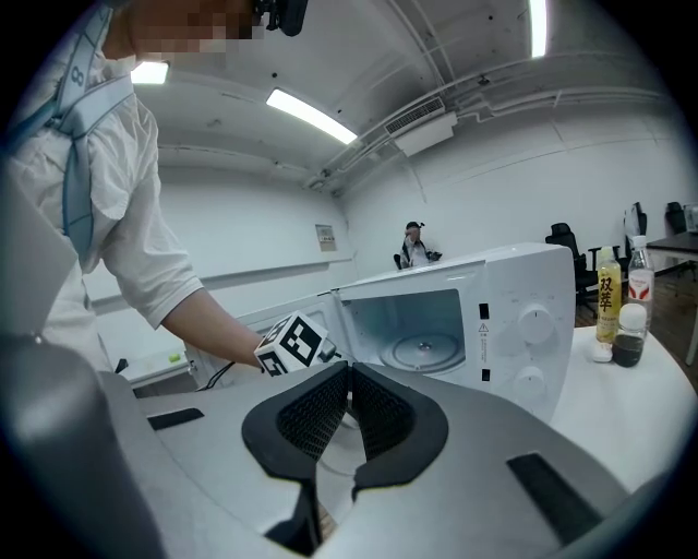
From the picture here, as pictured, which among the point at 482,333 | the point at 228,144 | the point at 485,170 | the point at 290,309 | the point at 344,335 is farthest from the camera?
the point at 485,170

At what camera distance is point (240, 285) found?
1.938 metres

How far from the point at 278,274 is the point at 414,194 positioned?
8.419ft

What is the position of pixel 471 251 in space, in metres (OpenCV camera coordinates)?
(1.870, -0.434, 2.179)

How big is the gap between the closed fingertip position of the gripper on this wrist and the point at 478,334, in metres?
0.198

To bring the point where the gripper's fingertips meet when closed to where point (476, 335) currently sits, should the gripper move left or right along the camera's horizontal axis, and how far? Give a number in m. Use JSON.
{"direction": "right", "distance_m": 0.179}

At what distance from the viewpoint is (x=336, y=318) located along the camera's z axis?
1.338 feet

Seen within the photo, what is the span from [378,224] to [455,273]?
305.4 cm

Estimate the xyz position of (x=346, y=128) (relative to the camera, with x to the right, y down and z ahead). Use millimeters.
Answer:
(-41, -1776, 1530)

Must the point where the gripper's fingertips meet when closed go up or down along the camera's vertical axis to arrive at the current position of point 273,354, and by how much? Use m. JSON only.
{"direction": "down", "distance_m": 0.035}

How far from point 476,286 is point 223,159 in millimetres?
2941

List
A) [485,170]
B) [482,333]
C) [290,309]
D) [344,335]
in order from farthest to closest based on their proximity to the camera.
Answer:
[485,170]
[344,335]
[290,309]
[482,333]

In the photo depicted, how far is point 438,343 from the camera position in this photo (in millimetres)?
389

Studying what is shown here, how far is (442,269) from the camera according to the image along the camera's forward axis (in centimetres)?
21.1

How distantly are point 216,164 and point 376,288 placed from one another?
287.1cm

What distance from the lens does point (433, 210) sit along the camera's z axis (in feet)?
7.860

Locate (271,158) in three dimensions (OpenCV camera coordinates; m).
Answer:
(-1.120, -1.723, 1.907)

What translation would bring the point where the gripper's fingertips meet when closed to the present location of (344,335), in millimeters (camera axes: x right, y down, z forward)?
(-8, 94, 315)

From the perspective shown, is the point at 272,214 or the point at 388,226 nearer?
the point at 272,214

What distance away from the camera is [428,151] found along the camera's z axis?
218.5 centimetres

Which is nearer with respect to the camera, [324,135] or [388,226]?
[324,135]

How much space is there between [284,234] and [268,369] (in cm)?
256.9

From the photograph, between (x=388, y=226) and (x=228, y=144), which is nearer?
(x=228, y=144)

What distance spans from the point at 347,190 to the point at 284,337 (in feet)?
11.903

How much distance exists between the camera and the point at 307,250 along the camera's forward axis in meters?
2.714

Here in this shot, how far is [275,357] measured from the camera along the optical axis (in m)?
0.175

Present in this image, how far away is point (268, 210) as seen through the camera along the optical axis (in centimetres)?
228.6
